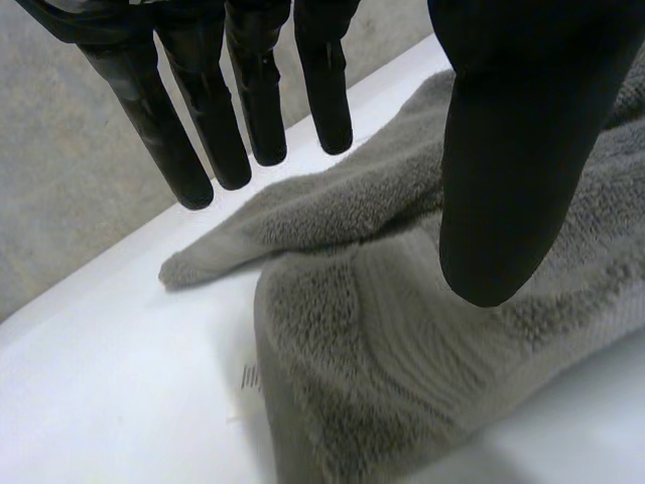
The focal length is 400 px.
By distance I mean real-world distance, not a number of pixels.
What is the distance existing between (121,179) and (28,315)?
0.735ft

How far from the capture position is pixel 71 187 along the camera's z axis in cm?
56.8

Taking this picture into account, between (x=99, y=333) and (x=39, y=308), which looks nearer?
(x=99, y=333)

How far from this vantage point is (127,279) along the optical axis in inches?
17.60

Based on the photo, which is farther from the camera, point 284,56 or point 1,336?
point 284,56

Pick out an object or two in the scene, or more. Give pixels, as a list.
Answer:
- towel [403,334]
- small label [250,378]

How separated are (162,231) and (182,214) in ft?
0.121

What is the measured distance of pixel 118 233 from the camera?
2.000 ft

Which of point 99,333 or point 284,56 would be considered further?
point 284,56

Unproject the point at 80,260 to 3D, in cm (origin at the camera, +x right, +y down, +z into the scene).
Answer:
(-37.0, 2.3, 59.7)

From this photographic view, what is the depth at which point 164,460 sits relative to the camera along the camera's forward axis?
0.726ft

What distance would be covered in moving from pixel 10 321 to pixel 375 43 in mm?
733

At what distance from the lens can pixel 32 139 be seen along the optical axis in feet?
1.750

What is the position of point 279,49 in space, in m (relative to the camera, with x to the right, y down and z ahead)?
(-0.072, -0.321, 0.646)

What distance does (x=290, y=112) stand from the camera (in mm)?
680

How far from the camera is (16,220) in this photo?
0.550m

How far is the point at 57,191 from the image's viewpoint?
562mm

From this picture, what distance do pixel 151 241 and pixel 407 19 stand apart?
60.2 centimetres
